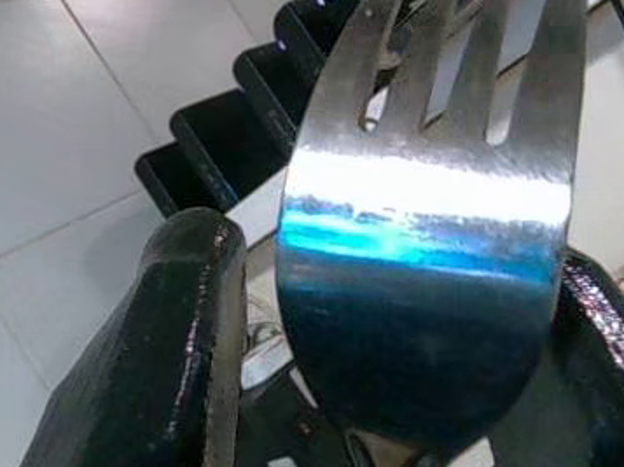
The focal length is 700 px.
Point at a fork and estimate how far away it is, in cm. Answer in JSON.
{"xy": [423, 228], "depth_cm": 7.1}
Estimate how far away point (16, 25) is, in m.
0.865
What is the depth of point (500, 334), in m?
0.068
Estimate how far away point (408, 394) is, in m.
0.071
